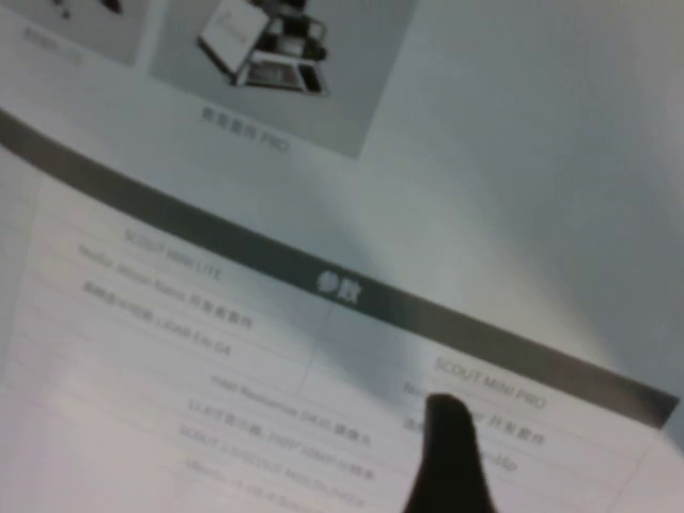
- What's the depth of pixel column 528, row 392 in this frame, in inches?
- I'd estimate 5.9 inches.
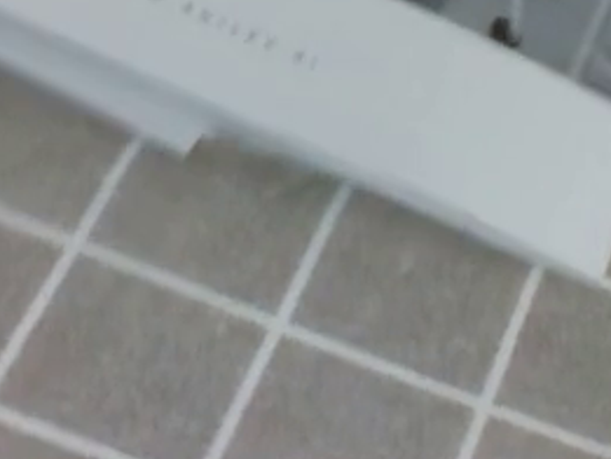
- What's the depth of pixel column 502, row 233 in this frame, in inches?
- I'd estimate 12.9 inches.
